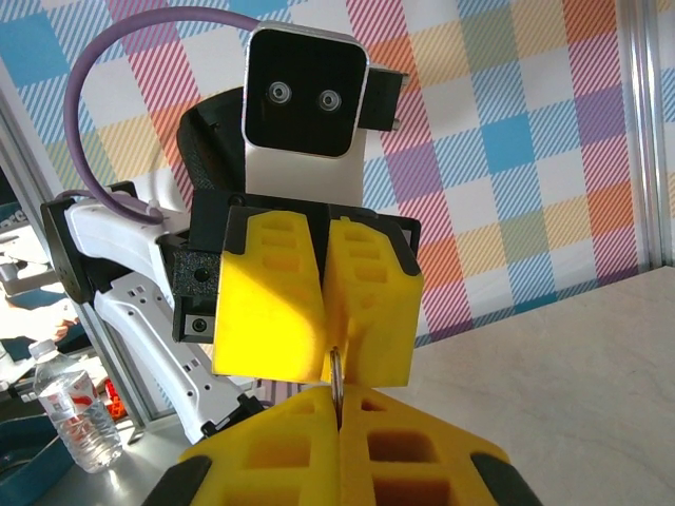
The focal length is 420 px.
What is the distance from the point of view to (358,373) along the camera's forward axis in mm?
94

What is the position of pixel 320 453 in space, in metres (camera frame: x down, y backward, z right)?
(0.031, -0.064, -0.002)

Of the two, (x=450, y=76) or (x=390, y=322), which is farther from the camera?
(x=450, y=76)

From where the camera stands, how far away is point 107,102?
2.121 ft

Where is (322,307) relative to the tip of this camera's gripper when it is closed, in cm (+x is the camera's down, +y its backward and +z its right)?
(-2.3, -0.3, -0.4)

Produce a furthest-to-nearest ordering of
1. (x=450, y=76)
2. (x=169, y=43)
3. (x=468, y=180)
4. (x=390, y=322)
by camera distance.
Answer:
(x=468, y=180), (x=450, y=76), (x=169, y=43), (x=390, y=322)

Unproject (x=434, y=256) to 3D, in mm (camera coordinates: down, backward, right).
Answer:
(4, -765, 187)

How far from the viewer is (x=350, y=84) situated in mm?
152

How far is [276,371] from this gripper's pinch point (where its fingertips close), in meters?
0.017

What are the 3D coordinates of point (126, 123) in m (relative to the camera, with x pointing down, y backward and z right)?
(-0.209, -0.657, -0.330)

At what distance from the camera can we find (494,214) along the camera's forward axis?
29.83 inches

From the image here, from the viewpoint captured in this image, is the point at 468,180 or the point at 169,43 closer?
the point at 169,43

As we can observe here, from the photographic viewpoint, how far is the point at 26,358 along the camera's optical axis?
3.779 feet

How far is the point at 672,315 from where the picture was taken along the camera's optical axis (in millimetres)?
618

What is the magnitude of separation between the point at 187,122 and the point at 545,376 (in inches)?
22.39

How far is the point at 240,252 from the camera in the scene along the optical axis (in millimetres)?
107

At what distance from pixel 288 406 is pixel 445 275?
0.731 metres

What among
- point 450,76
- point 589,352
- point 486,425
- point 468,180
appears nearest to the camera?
point 486,425

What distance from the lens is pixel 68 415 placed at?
0.631 meters

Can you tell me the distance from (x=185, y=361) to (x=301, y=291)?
15.30 inches

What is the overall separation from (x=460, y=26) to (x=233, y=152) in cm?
60.6

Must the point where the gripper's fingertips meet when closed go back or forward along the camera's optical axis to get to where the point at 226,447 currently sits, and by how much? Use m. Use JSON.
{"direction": "back", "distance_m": 0.026}

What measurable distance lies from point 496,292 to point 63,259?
0.704m

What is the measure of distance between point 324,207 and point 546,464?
1.455ft

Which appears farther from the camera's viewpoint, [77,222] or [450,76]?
[450,76]

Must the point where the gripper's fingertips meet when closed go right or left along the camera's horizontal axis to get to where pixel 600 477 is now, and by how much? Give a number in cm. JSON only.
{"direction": "right", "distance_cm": 26.9}

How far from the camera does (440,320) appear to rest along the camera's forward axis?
80.0 cm
